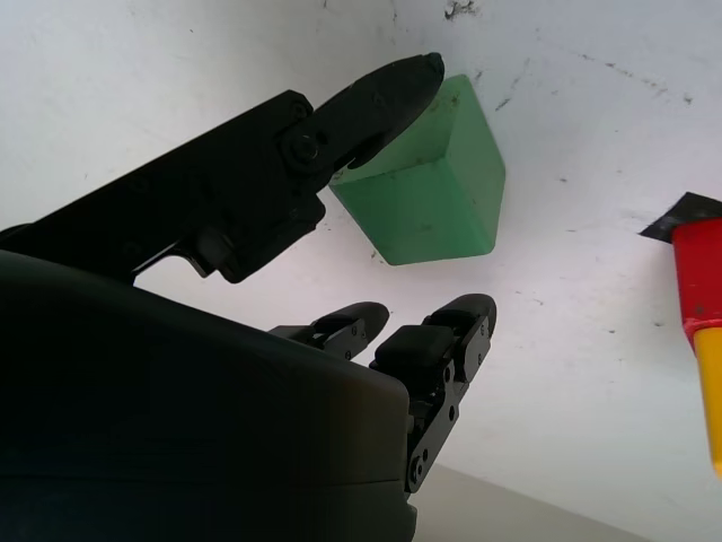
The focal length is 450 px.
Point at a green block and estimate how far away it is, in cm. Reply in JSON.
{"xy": [424, 200], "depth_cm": 15.4}
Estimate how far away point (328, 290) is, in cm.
33.0
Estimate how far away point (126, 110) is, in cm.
23.5
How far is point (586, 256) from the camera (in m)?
0.222
